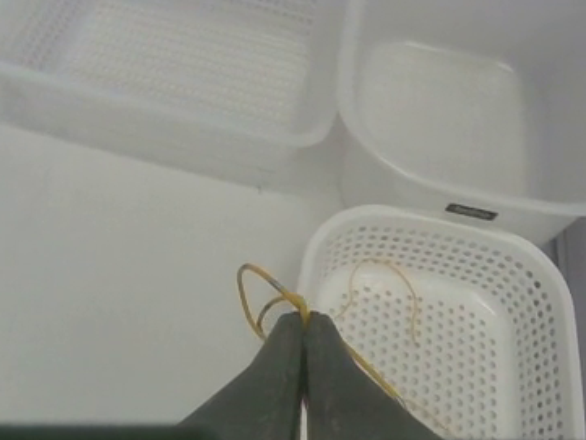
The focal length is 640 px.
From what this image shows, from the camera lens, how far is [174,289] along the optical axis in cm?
59.9

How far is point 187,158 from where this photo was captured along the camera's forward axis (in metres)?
0.646

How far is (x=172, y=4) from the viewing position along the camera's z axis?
30.64 inches

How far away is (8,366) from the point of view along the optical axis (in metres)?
0.545

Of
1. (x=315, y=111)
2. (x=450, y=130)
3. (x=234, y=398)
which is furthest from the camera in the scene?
(x=450, y=130)

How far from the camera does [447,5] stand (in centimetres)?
75.6

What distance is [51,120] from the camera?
0.645 m

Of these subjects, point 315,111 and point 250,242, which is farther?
point 315,111

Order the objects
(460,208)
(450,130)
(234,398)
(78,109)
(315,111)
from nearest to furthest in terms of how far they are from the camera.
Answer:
(234,398), (460,208), (78,109), (315,111), (450,130)

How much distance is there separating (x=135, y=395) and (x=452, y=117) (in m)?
0.483

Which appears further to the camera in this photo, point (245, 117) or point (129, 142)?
point (245, 117)

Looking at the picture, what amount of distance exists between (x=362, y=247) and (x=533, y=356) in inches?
7.33

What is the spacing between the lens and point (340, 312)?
598 millimetres

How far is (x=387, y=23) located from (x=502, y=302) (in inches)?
14.60

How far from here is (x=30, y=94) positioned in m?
0.606

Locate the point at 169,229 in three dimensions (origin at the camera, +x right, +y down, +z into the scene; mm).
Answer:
(-123, 9, 630)

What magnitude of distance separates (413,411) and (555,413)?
0.398 ft

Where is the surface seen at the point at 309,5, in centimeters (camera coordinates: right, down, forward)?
(1.9, -25.5, 75.5)

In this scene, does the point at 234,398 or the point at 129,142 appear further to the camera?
the point at 129,142

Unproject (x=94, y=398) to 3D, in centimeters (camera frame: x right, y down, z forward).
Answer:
(-17.2, 15.5, 54.0)

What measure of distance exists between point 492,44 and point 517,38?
3.1cm

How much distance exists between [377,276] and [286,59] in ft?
0.998

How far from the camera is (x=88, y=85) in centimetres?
57.2
